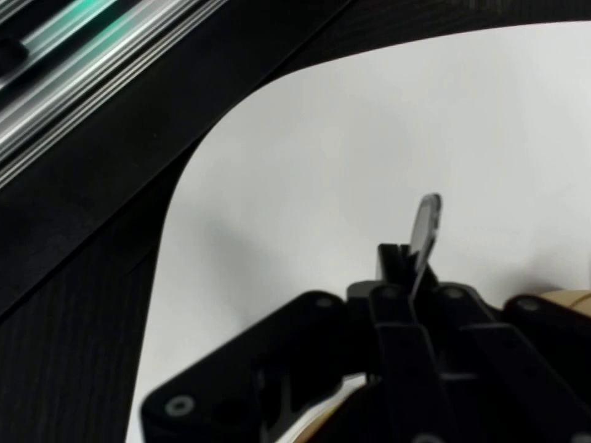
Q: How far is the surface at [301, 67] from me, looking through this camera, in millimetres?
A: About 319 millimetres.
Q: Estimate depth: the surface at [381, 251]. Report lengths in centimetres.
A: About 16.0 centimetres.
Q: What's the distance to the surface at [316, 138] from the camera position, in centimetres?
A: About 30.6 centimetres.
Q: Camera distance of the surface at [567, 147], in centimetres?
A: About 33.3 centimetres.
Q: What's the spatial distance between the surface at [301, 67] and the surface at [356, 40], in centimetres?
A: About 6.8 centimetres.
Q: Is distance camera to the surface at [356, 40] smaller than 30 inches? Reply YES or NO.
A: YES.
